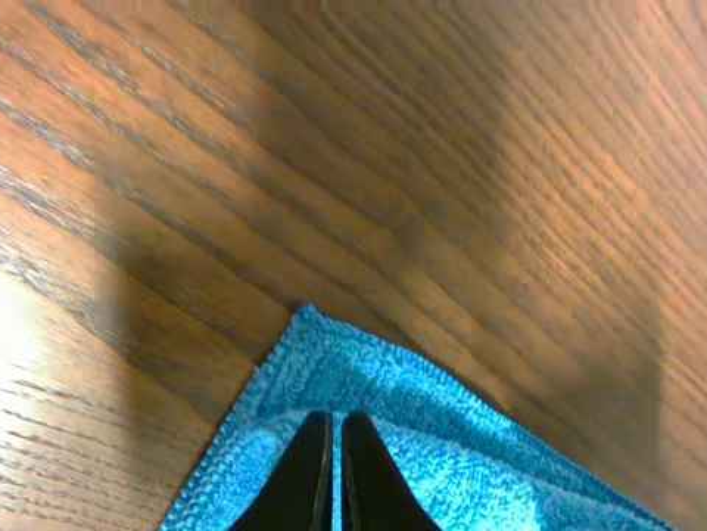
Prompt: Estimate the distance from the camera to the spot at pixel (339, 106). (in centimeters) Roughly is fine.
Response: 12 cm.

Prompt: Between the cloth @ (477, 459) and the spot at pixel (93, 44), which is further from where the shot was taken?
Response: The cloth @ (477, 459).

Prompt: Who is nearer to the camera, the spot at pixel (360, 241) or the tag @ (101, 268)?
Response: I don't see a tag.

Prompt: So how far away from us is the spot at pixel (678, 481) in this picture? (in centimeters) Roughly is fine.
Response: 22 cm.

